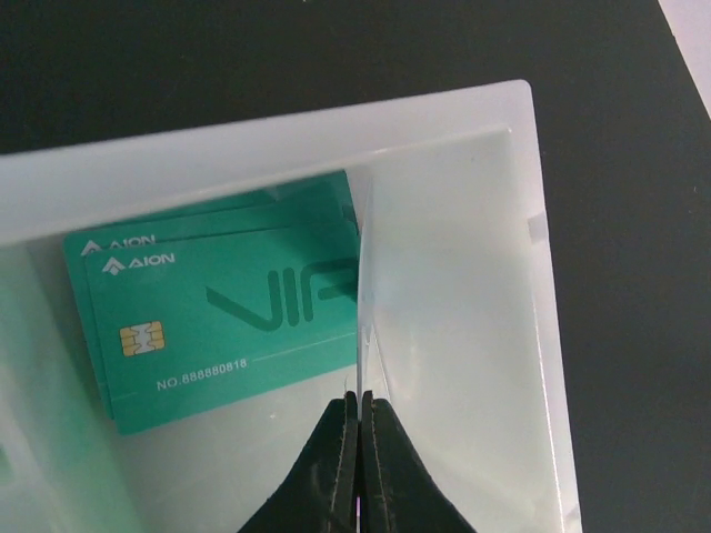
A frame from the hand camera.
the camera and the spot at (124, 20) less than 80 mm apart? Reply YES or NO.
NO
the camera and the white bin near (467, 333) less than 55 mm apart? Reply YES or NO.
NO
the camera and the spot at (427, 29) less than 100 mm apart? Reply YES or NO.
NO
